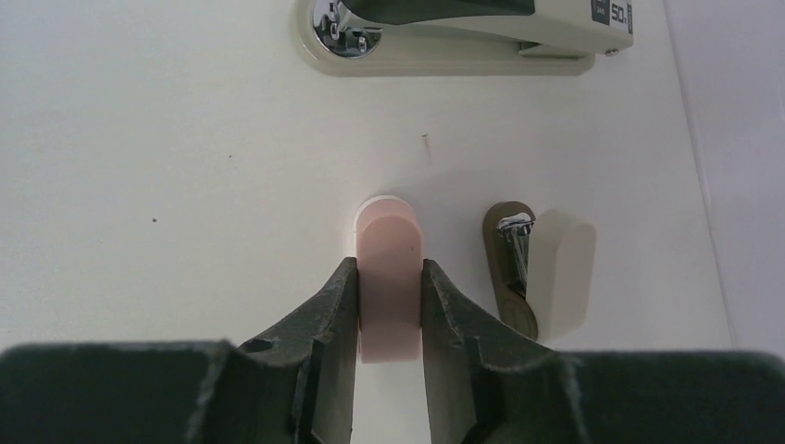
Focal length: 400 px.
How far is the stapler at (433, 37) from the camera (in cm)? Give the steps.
Actual size ≈ 14.6 cm
Edges: (295, 37), (632, 37)
Size in pixels = 632 - 295 = 337 px
Depth = focal length · actual size / size in pixels = 400 · 14.6 / 337 = 17.3 cm
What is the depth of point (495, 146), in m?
0.194
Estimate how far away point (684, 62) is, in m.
0.233
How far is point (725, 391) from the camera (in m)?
0.032
